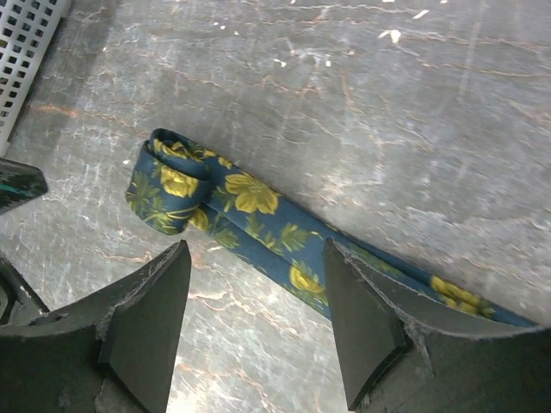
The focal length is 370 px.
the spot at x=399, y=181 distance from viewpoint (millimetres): 221
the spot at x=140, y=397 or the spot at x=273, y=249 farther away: spot at x=273, y=249
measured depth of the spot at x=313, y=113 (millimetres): 244
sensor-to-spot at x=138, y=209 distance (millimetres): 235
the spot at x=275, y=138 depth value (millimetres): 253
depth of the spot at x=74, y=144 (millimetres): 331
